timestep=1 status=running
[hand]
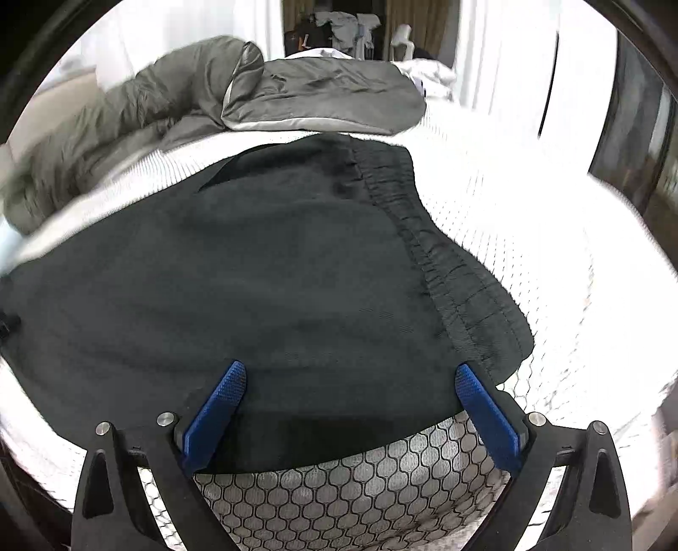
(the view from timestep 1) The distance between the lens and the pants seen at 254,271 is 5.7 inches.
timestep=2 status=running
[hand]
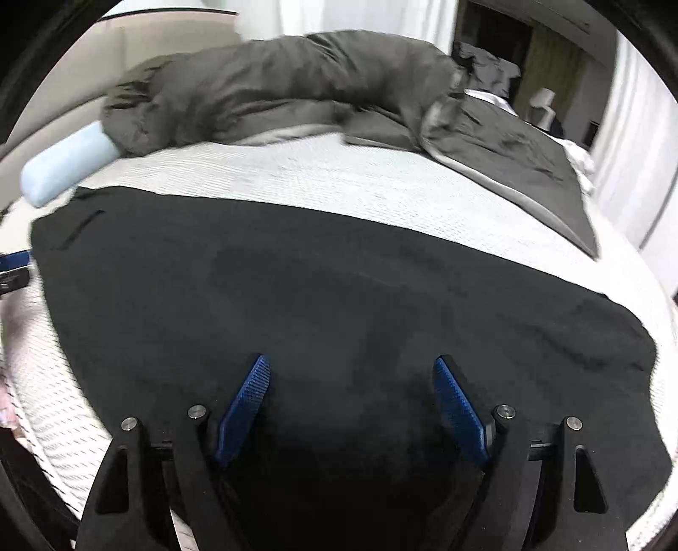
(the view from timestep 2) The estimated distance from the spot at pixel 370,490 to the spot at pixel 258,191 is 15.2 inches.
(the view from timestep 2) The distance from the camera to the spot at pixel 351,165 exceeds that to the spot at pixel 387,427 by 13.5 inches.
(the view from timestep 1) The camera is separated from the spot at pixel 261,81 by 21.2 inches.
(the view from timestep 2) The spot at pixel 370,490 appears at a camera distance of 3.6 inches.
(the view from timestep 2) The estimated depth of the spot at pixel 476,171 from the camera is 18.4 inches.
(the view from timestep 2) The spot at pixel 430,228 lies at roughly 12.7 inches from the camera.
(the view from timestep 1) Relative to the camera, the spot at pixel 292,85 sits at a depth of 22.5 inches.
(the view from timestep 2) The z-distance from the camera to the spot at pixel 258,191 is 14.2 inches.
